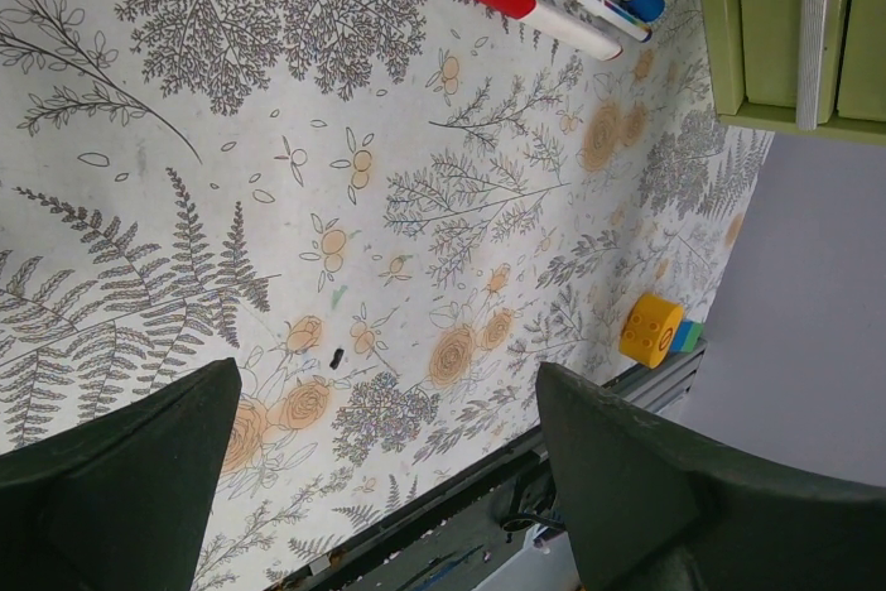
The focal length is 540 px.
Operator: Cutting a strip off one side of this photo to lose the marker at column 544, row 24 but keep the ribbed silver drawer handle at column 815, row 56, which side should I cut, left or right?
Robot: Left
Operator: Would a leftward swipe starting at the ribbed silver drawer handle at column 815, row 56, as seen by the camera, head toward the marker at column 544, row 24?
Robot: Yes
